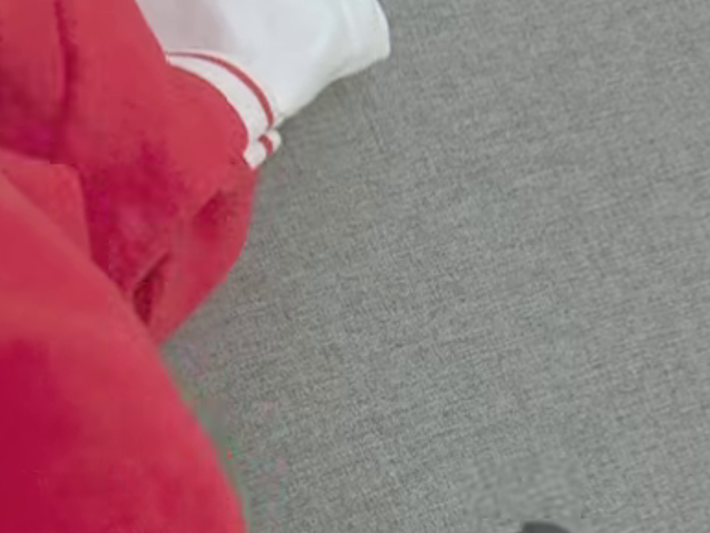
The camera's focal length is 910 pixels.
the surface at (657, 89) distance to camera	25.9 centimeters
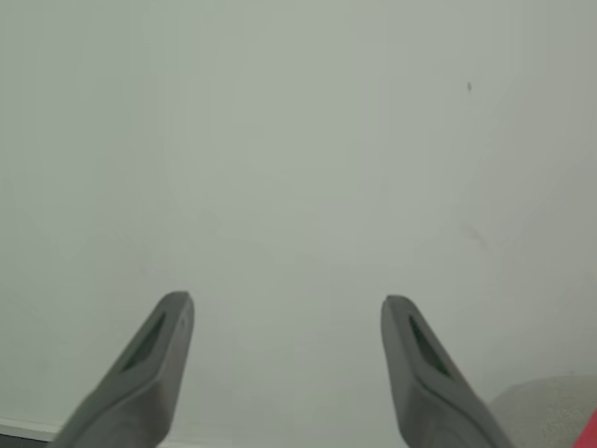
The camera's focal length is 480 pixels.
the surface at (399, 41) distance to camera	52.8 centimeters
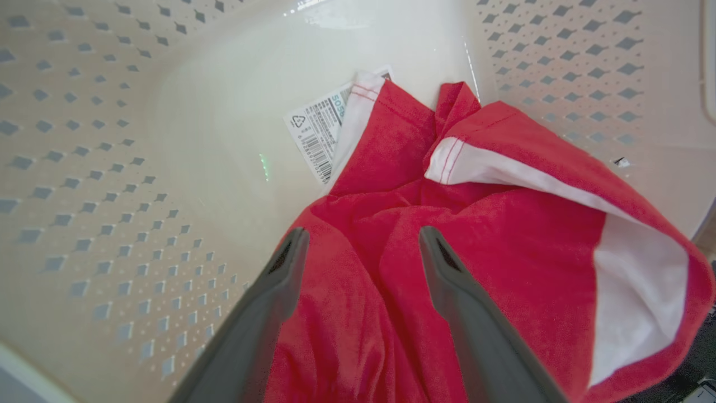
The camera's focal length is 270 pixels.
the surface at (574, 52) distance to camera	14.7 centimeters
